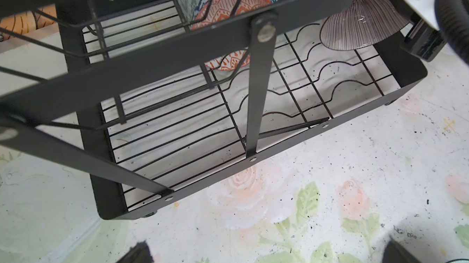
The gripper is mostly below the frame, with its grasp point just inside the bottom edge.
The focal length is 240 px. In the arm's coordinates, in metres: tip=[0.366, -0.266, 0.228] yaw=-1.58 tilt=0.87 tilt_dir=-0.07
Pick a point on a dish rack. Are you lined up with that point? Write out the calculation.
Dish rack: pixel (177, 124)
Spot straight below the gripper: (254, 239)
Error right in the picture ≈ -0.107 m
Error up in the picture ≈ 0.134 m
Picture right, in the arm's axes = (cos(yaw), sin(yaw)) = (cos(-1.58), sin(-1.58)) = (-0.009, -1.000)
Picture up, in the arm's axes = (-sin(yaw), cos(yaw)) = (1.000, -0.009)
Move = error right × picture right + error up × picture up = -0.107 × (-0.009, -1.000) + 0.134 × (1.000, -0.009) = (0.135, 0.106) m
Target = tip + move = (0.366, -0.266) + (0.135, 0.106) = (0.501, -0.160) m
Distance to move = √(0.135² + 0.106²) = 0.172 m
Lined up (within 0.02 m)? 0.172 ≥ 0.02, so no
